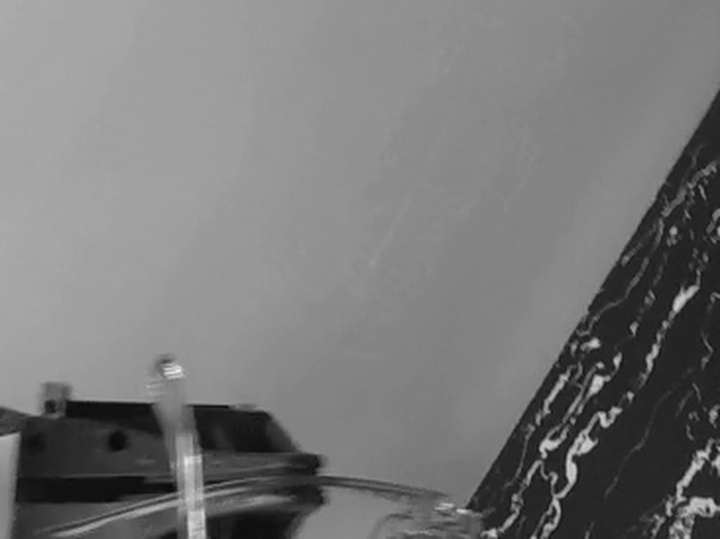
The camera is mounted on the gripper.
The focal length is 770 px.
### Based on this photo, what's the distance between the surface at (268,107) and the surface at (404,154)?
Measured point to point, the surface at (268,107) and the surface at (404,154) are 4.8 inches apart.

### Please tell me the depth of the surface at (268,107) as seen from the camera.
Measured from the camera, the surface at (268,107) is 24.3 inches away.

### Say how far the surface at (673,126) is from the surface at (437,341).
In the real scene, the surface at (673,126) and the surface at (437,341) are separated by 11.3 inches, point to point.

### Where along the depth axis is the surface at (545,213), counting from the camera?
The photo places the surface at (545,213) at a depth of 27.6 inches.

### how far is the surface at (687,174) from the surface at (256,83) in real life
The surface at (256,83) and the surface at (687,174) are 14.1 inches apart.

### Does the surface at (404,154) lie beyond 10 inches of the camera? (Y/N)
Y

